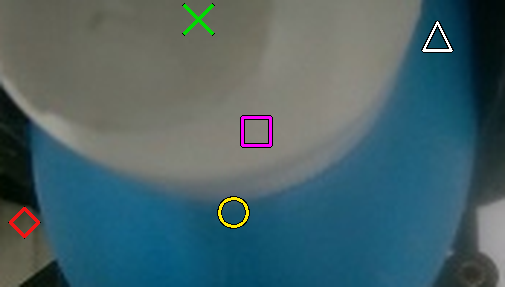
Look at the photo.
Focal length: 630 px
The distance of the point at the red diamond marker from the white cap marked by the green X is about 47.6 centimetres.
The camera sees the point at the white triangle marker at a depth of 7.3 centimetres.
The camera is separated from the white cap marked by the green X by 5.6 centimetres.
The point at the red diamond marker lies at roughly 49.7 centimetres from the camera.
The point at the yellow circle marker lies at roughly 6.3 centimetres from the camera.
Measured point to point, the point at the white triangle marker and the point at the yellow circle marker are 3.2 centimetres apart.
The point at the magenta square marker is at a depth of 5.5 centimetres.
